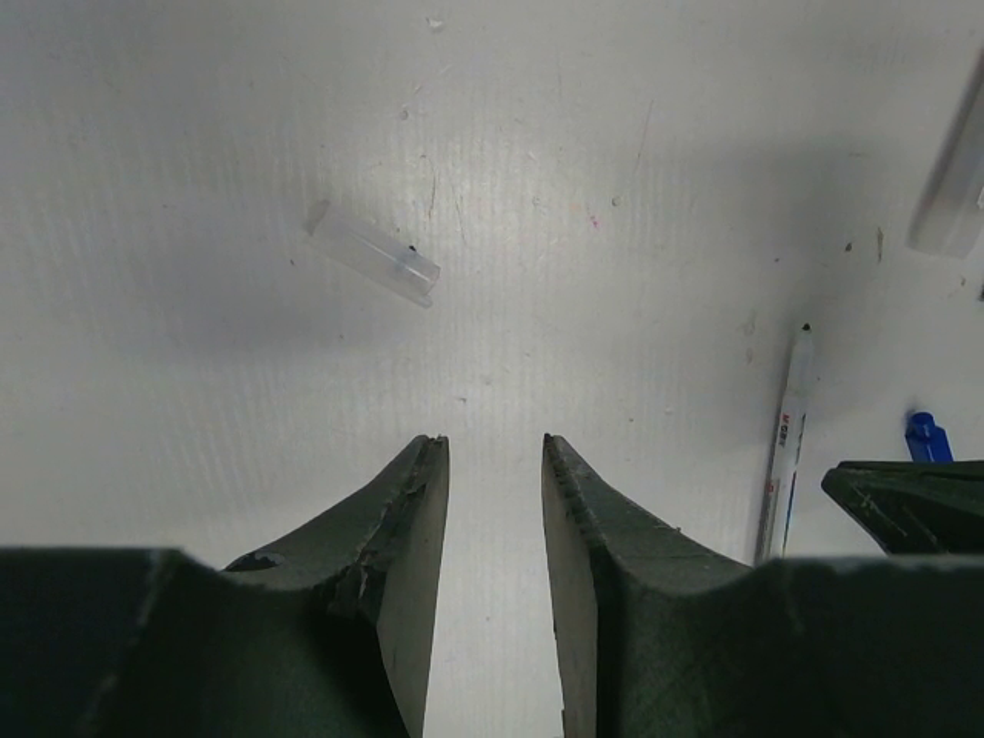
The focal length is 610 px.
Is the blue pen located at [927, 442] located at the right of the gripper, in this picture? Return a boolean.

true

Which way to the white pen located at [777, 506] from the tool tip, left or right? Reply in plain English.

Relative to the gripper, the white pen located at [777, 506] is on the right.

How far forward of the tool tip is the blue pen located at [927, 442], along the tool axis? Reply in plain English.

Along where the gripper points, the separation between its tips and the blue pen located at [927, 442] is 3 inches.

Moving forward 1 inch along where it's aimed, does the hand stay short of the white pen located at [777, 506]? Return a boolean.

true

